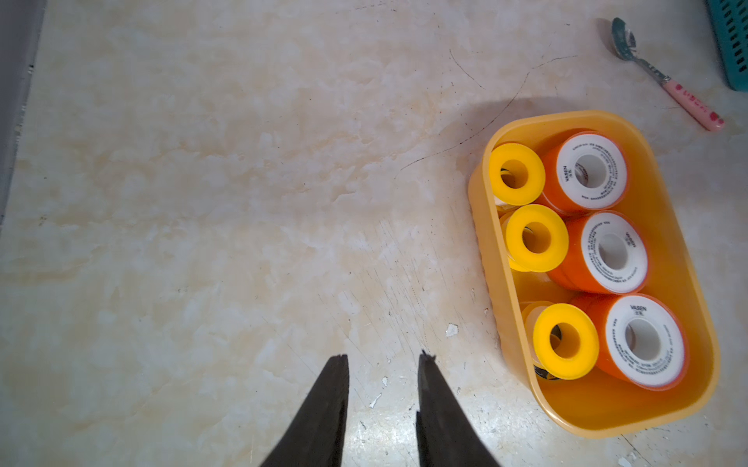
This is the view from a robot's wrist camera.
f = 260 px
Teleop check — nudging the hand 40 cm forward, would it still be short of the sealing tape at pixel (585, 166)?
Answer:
no
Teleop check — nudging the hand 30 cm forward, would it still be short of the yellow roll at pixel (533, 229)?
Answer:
no
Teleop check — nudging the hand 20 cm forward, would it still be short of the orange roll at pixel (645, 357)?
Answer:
no
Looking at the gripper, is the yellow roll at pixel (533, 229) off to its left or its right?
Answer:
right
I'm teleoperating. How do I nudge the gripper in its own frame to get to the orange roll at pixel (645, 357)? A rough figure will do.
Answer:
right: 23 cm; down: 10 cm; forward: 9 cm
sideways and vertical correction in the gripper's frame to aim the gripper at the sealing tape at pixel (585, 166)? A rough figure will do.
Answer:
right: 20 cm; up: 2 cm
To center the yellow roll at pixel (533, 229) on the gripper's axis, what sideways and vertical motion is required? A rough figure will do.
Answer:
right: 15 cm; down: 3 cm
